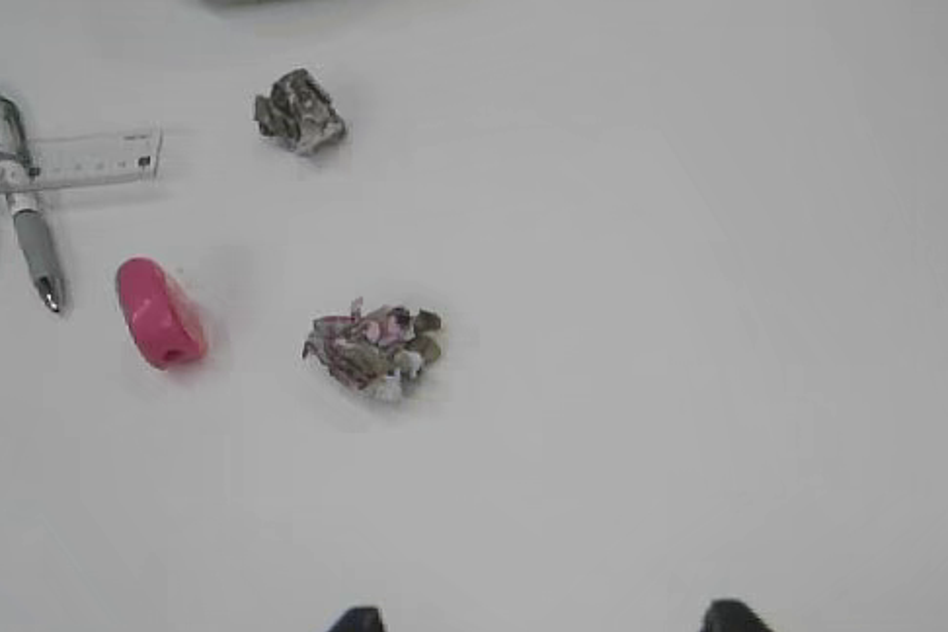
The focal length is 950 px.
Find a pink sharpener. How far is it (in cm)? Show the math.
Location: (162, 315)
Edges: (132, 258), (185, 364)
Size in the image = √((185 − 132)² + (364 − 258)²) = 119 px
Physical size ≈ 4.4 cm
Depth = focal length × physical size ÷ size in the image = 950 × 4.4 ÷ 119 = 35.1 cm
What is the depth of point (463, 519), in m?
0.349
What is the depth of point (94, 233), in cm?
42.3
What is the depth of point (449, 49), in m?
0.452
